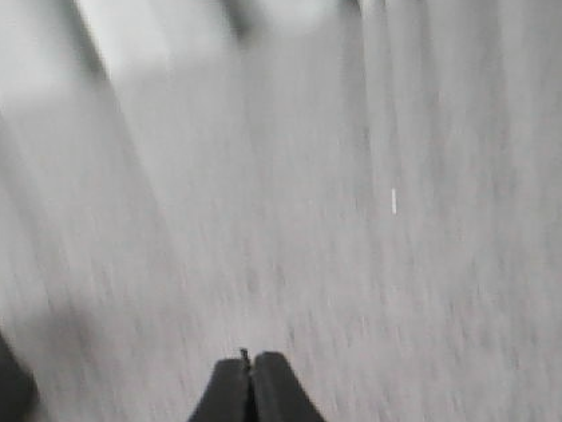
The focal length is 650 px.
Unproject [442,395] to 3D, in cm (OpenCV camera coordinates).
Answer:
(4.8, 5.5, 19.5)

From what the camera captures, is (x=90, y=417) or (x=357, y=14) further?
(x=357, y=14)

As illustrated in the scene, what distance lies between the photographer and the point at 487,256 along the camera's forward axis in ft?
0.801

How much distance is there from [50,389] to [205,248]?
0.311 feet

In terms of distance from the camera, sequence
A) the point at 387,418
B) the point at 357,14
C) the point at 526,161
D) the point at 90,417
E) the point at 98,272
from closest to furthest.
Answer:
the point at 387,418, the point at 90,417, the point at 526,161, the point at 98,272, the point at 357,14

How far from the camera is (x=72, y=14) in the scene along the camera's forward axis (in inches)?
24.79

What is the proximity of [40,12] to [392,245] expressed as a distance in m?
0.487

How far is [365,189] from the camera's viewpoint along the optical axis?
315mm

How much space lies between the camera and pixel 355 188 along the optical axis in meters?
0.320

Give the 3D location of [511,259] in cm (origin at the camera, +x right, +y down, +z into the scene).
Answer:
(8.3, 1.7, 23.9)

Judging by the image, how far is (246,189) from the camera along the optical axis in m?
0.354

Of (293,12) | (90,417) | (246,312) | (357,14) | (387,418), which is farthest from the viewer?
(293,12)

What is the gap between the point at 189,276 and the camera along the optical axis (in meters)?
0.295

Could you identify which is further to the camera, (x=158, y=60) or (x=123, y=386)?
(x=158, y=60)

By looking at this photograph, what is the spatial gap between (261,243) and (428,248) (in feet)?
0.259

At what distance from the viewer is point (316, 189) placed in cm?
33.1

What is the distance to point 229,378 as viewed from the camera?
102 mm

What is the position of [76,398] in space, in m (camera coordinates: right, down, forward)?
(-0.077, 0.071, 0.244)

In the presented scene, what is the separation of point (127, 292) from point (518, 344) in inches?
6.79

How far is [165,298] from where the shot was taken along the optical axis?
0.935 ft

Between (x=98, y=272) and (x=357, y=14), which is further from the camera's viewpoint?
(x=357, y=14)

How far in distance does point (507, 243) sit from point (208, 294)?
0.399ft

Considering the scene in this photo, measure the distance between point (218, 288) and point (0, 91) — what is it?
46.8 centimetres
